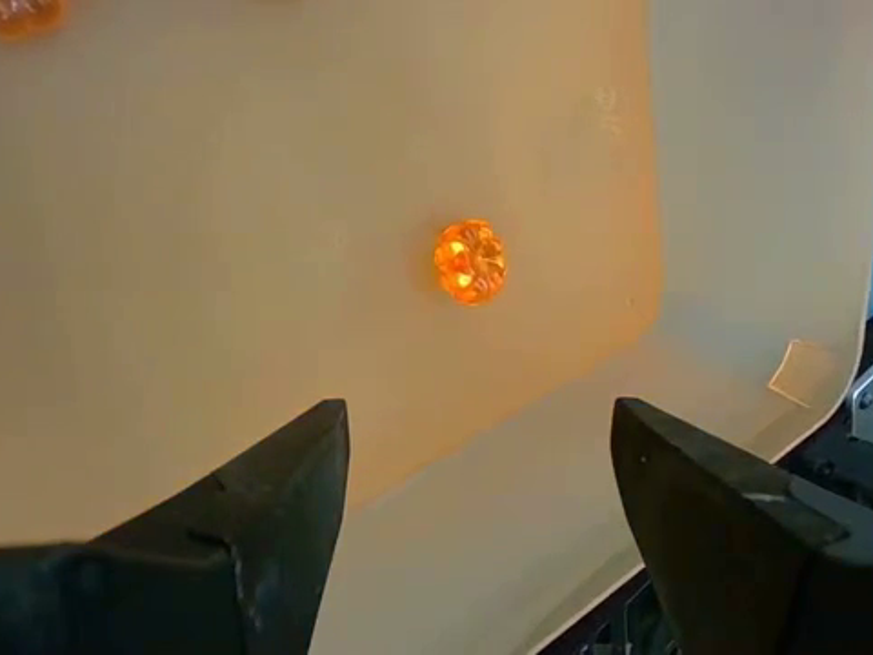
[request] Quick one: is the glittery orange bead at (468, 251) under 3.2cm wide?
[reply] Yes
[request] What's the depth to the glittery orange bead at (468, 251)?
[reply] Close to 16.7cm.
